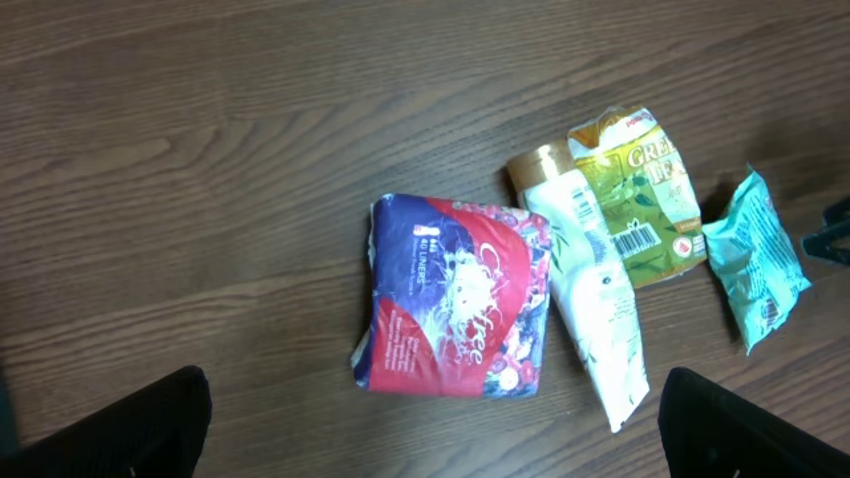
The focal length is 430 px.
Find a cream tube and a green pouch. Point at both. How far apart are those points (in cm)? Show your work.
Cream tube: pixel (591, 286), depth ≈ 31.1 cm
Green pouch: pixel (753, 260), depth ≈ 32.6 cm
Difference across the image ≈ 13.2 cm
Depth difference = 32.6 - 31.1 = 1.5 cm
Straight-line distance = √(difference across the image² + depth difference²) = √(13.2² + 1.5²) = 13.3 cm
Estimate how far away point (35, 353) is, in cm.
31.1
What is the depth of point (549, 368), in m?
0.344
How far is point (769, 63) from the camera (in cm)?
38.5
